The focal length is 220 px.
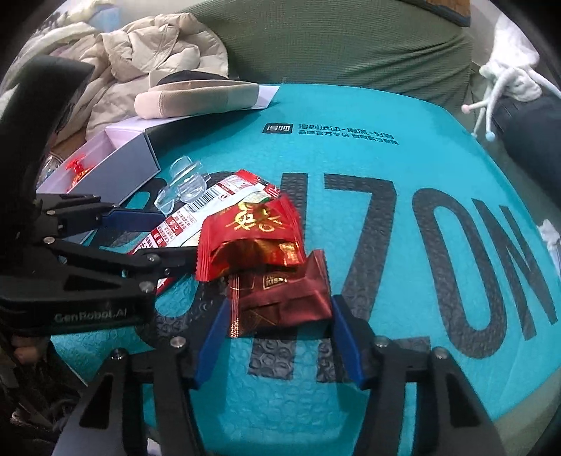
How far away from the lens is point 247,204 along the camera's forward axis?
0.138 metres

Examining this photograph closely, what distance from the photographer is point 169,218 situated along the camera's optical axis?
0.551 feet

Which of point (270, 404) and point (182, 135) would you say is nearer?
point (270, 404)

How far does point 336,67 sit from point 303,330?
60.2 centimetres

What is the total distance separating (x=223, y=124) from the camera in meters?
0.292

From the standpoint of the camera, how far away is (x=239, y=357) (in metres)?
0.110

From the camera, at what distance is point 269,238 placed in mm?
128

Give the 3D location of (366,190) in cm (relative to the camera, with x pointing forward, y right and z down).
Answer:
(18.4, 8.1, -4.8)

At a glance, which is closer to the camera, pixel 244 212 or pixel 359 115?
pixel 244 212

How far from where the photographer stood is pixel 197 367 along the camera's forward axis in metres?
0.065

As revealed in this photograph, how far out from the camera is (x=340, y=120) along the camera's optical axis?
283mm

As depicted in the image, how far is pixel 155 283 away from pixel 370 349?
0.101m

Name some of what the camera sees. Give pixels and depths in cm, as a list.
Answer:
- sachet (196, 214): 16.7 cm
- dark red foil candy (280, 301): 11.6 cm

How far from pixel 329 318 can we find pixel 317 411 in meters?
0.054

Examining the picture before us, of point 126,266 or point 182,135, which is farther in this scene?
point 182,135

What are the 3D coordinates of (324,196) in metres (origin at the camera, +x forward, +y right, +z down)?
(0.181, 0.040, -0.040)

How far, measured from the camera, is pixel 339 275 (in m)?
0.137

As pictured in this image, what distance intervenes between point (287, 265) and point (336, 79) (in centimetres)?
56.4
